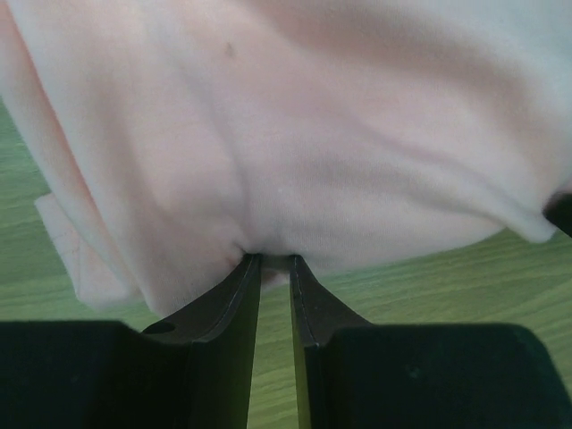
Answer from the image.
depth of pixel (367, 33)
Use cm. 12.2
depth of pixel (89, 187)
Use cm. 12.2
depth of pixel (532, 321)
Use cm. 21.5
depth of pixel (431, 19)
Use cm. 12.2
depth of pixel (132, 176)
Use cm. 12.2
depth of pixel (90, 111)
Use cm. 11.5
